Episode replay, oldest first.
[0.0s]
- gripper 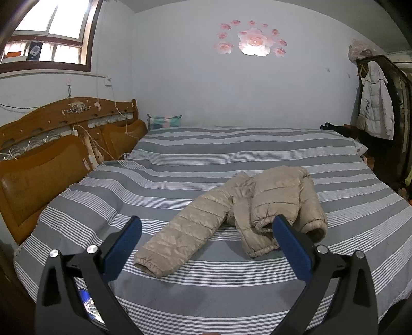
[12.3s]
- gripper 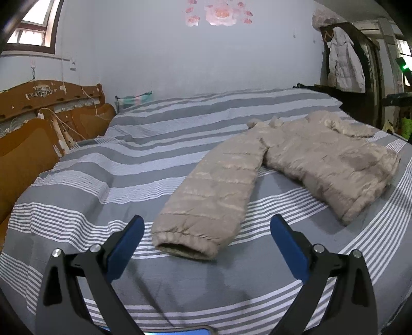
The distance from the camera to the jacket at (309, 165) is 26.1 cm.
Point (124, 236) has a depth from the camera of 8.0 cm.
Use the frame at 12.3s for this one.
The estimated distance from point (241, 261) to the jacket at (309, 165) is 21.6 cm.
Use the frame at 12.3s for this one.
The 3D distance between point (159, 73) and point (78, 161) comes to 137.0 cm.
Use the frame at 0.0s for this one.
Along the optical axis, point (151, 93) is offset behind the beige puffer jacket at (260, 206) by 131.1 cm.
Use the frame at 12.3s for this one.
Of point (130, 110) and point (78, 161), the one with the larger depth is point (130, 110).
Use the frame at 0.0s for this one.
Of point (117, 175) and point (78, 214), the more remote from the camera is point (117, 175).
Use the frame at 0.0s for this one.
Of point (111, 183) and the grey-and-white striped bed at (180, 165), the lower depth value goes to point (111, 183).
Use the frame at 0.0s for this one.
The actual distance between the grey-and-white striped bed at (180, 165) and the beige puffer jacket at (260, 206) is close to 85.7 cm.
